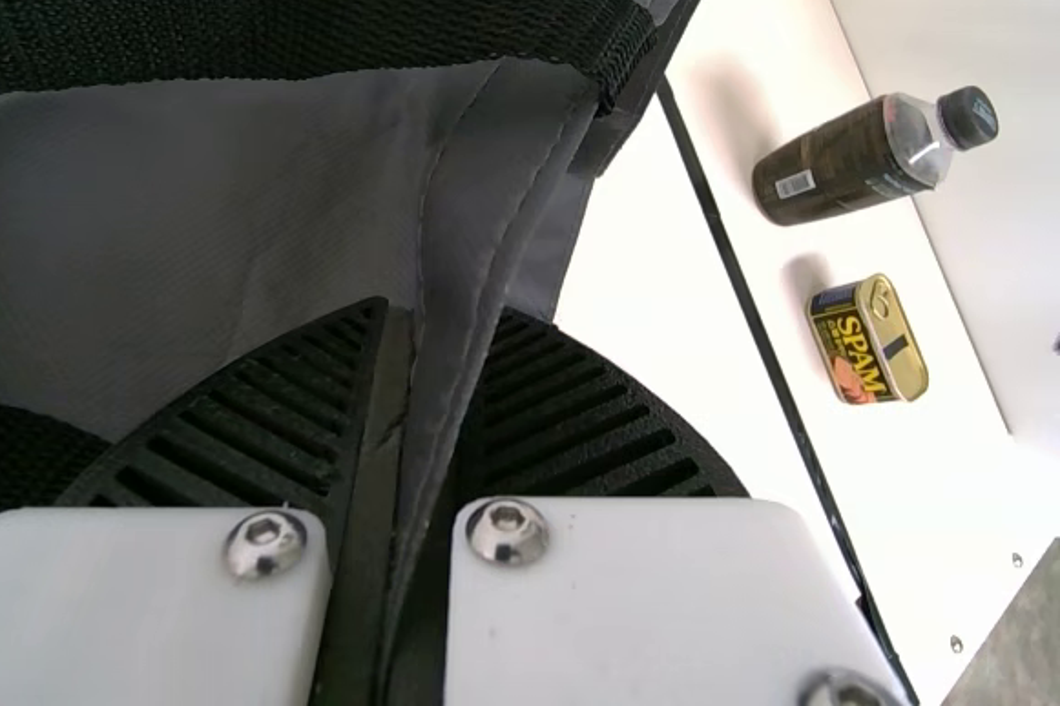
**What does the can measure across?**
The can: about 0.07 m.

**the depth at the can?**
Somewhere near 0.55 m.

